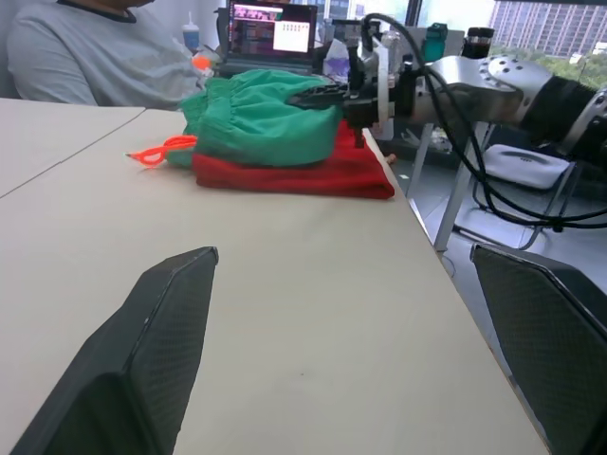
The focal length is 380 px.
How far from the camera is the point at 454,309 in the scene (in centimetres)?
26.4

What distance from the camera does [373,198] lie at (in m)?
0.419

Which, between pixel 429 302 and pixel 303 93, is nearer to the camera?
pixel 429 302

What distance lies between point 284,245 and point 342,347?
12.1cm

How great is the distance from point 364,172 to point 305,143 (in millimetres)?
77

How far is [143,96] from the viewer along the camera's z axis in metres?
0.890

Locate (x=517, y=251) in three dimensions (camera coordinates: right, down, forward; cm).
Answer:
(5.2, 0.6, 9.0)

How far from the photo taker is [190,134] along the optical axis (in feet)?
1.523

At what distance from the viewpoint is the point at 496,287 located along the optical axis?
91mm

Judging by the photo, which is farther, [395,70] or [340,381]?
[395,70]

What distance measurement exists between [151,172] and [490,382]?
1.301ft

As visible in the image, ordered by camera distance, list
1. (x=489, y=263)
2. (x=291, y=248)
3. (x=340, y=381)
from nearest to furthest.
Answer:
(x=489, y=263) < (x=340, y=381) < (x=291, y=248)

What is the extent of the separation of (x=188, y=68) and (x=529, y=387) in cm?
111.1

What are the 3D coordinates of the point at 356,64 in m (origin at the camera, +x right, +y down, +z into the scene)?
(0.057, -0.172, 0.393)

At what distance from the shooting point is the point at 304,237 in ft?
1.094

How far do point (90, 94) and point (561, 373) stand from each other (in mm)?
943

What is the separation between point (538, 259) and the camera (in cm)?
7.9

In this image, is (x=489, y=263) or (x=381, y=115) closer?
(x=489, y=263)

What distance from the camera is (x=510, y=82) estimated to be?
35.7cm

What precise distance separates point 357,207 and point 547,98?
20.9 centimetres

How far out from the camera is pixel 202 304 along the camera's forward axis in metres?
0.089

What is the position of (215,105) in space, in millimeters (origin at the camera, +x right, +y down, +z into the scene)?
(-98, -136, 419)

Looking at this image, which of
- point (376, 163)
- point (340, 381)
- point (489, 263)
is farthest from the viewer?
point (376, 163)
